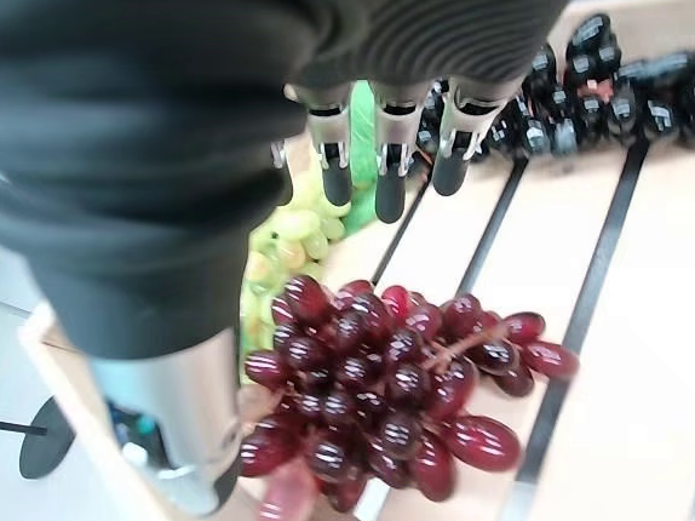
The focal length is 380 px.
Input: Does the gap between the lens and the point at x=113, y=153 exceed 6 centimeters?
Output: No
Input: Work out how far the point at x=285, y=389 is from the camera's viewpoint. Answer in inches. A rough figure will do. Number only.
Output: 8
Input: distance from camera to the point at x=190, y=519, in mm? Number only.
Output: 166
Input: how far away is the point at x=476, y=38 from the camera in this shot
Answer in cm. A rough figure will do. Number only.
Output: 8
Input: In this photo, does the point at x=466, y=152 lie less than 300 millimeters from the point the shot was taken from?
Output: Yes
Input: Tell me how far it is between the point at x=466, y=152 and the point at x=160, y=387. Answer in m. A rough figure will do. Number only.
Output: 0.13
